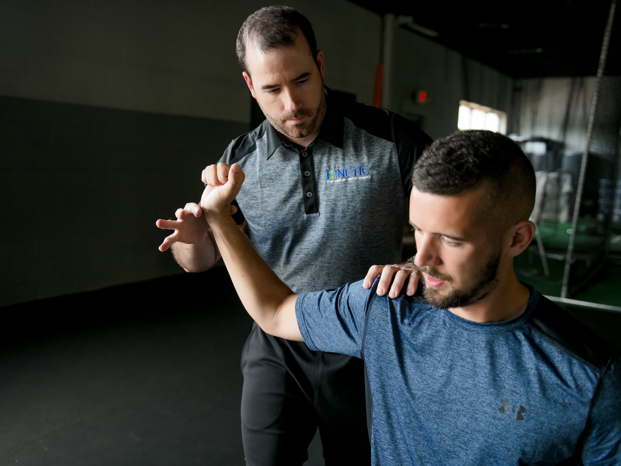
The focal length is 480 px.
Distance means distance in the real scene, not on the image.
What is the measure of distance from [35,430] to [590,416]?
2325mm

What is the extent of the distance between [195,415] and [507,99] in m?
11.1

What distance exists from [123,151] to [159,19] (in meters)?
1.20

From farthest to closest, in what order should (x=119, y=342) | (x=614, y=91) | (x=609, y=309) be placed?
(x=614, y=91)
(x=609, y=309)
(x=119, y=342)

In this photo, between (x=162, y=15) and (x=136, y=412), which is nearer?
(x=136, y=412)

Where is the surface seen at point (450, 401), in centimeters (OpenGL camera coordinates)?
(27, -33, -94)

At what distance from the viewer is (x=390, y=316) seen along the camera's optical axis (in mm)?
1065

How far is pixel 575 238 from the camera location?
4.94 metres

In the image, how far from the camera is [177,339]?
3.26m

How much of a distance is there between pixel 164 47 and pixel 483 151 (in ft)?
13.2

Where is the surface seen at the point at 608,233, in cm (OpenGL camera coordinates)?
(391, 0, -626)

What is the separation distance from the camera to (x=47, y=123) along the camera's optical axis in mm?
3591

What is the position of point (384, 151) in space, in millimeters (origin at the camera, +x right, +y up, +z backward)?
(213, 232, -1378)

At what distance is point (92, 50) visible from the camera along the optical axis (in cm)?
377

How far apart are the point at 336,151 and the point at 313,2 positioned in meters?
5.01

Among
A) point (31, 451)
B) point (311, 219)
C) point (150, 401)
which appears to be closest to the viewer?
point (311, 219)

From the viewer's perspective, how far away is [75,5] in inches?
142

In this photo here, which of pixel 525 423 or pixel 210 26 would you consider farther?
pixel 210 26

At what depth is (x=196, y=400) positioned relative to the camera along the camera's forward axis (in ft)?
8.29

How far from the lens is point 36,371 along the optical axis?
2763 mm

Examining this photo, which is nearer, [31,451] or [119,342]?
[31,451]

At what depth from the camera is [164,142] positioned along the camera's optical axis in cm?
441

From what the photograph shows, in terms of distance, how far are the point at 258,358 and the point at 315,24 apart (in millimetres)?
5286
